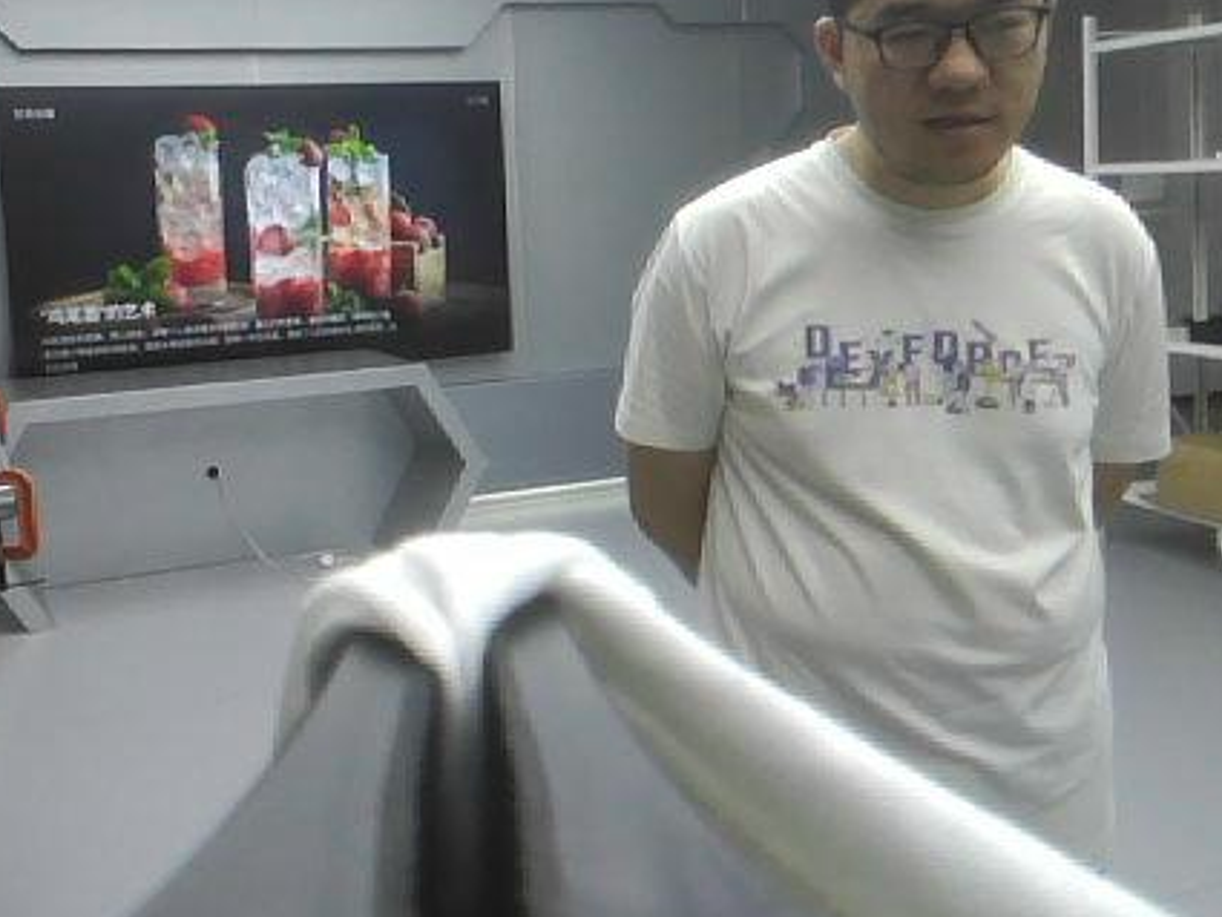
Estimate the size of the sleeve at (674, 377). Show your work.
Actual span ≈ 16.5 cm
Endpoints: (664, 446), (692, 264)
Span in the image = √((692 − 664)² + (446 − 264)²) = 184 px
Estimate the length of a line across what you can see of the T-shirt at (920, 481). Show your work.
Actual span ≈ 38.6 cm
Endpoints: (625, 437), (1091, 507)
Span in the image = √((1091 − 625)² + (507 − 437)²) = 471 px
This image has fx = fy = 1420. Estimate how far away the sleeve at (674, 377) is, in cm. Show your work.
Distance from the camera = focal length × actual span / span in the image = 1420 × 16.5 / 184 = 127.3 cm
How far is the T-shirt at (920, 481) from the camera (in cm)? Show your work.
Distance from the camera = focal length × actual span / span in the image = 1420 × 38.6 / 471 = 116.4 cm
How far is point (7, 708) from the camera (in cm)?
388.5
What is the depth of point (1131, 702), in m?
3.456
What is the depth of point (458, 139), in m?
4.889
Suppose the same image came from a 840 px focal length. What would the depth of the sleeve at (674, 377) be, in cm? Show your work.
Distance from the camera = focal length × actual span / span in the image = 840 × 16.5 / 184 = 75.3 cm
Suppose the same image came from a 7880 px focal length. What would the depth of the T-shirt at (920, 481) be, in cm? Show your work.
Distance from the camera = focal length × actual span / span in the image = 7880 × 38.6 / 471 = 645.8 cm
